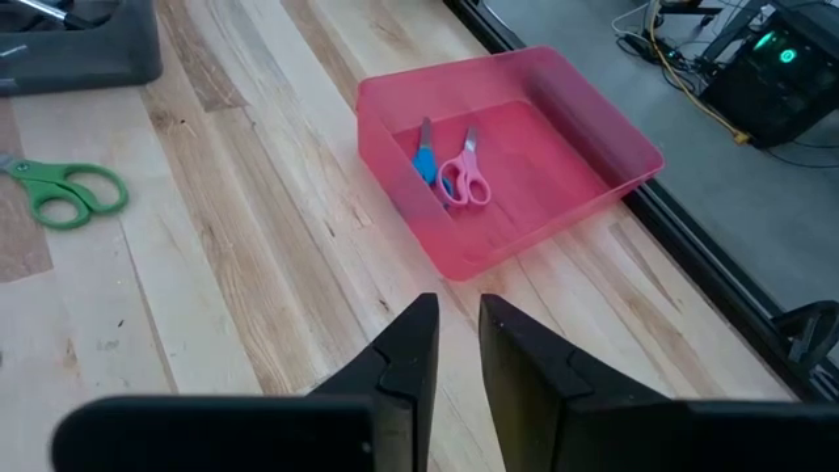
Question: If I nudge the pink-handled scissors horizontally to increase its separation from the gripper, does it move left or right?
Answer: right

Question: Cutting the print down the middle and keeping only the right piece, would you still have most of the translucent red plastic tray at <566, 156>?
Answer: yes

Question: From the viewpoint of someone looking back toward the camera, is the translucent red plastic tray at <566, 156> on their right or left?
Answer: left

